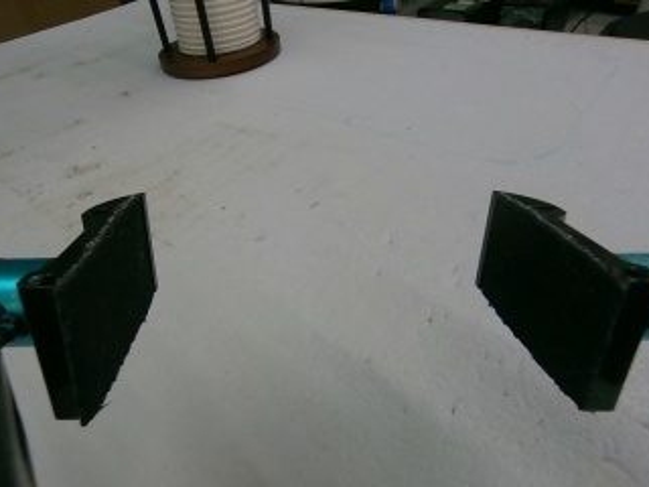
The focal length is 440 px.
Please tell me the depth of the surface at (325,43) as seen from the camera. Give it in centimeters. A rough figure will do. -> Approximately 38 cm.
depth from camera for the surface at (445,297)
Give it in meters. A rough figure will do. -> About 0.16 m from the camera.
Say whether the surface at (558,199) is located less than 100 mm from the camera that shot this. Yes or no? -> No.
